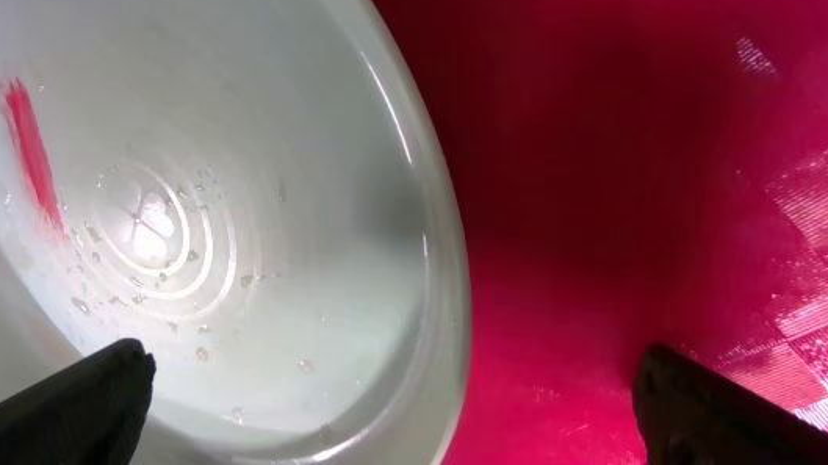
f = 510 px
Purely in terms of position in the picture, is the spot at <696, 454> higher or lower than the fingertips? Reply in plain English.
In the picture, the spot at <696, 454> appears lower than the fingertips.
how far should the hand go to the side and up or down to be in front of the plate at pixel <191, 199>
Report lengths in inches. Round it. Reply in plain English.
To point right at the plate at pixel <191, 199>, I need to shift 2 inches left and 1 inch up.
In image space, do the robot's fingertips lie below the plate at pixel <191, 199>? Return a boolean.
True.
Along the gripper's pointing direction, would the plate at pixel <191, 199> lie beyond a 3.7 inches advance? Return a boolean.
false
